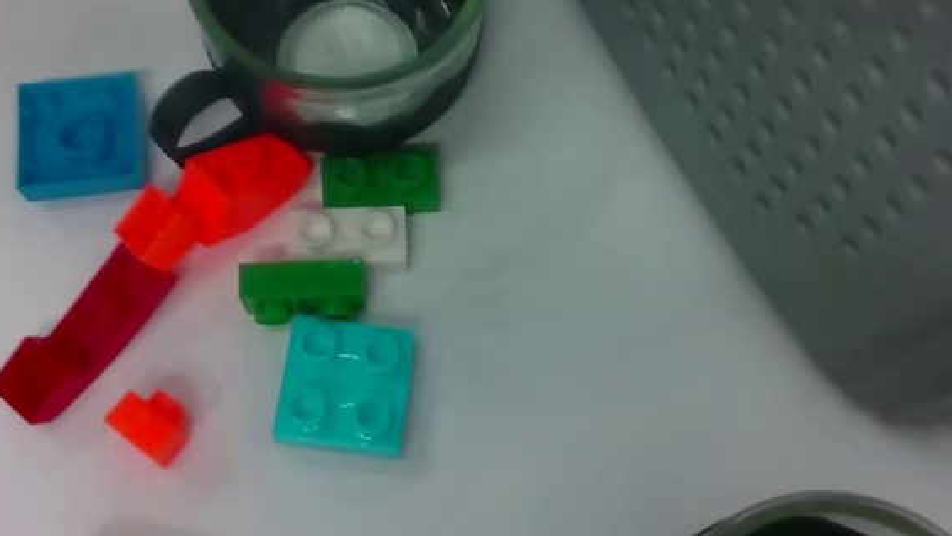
the red block at (x=154, y=425) width (real) (cm): 2
the blue block at (x=83, y=147) grip opening (cm): 3
